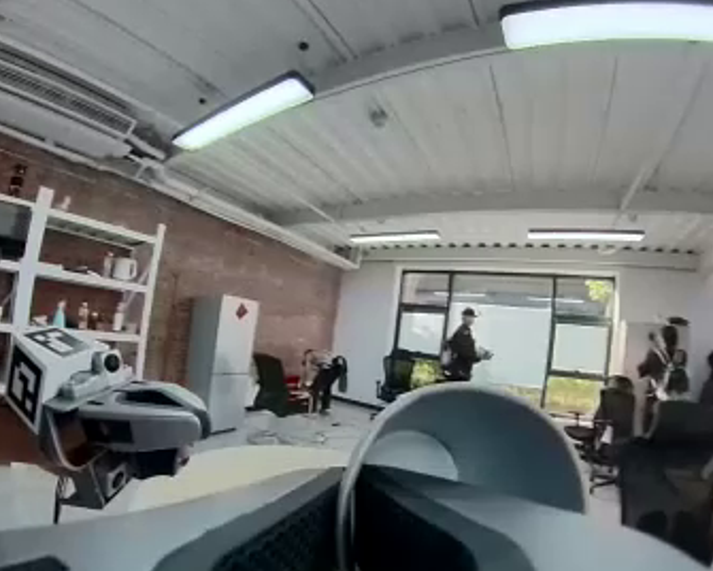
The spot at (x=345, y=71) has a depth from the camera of 185 centimetres.
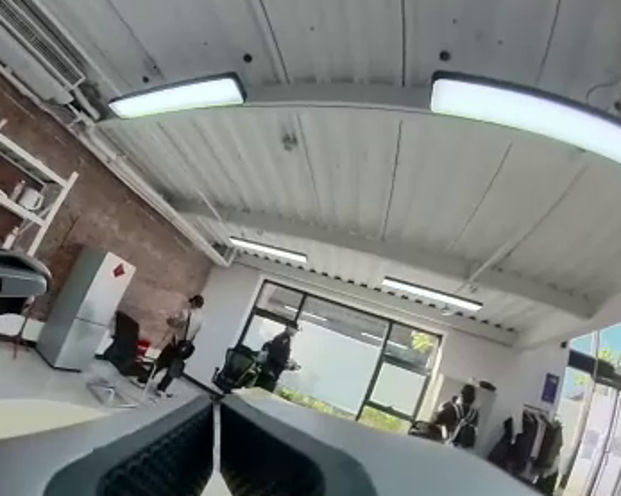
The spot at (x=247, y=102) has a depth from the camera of 185 centimetres.
